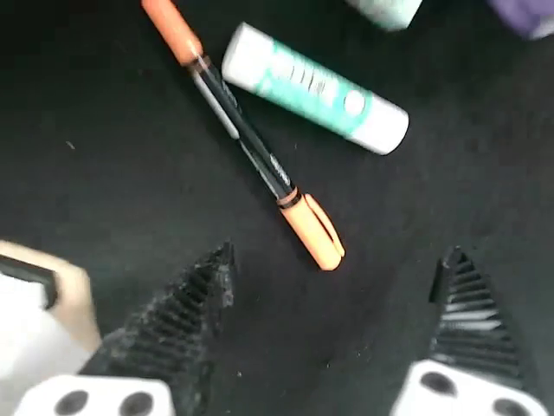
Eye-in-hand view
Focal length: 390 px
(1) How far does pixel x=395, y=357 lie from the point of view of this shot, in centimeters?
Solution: The depth is 24.4 cm.
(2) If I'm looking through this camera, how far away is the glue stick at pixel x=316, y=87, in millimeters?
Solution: Estimated at 165 mm.
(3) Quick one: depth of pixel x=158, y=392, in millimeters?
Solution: Somewhere near 75 mm.
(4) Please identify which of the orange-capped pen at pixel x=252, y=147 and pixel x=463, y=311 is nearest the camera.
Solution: Pixel x=463, y=311 is in front.
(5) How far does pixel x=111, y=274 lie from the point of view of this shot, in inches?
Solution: Pixel x=111, y=274 sits about 7.0 in away.
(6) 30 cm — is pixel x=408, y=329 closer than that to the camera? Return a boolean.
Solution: True
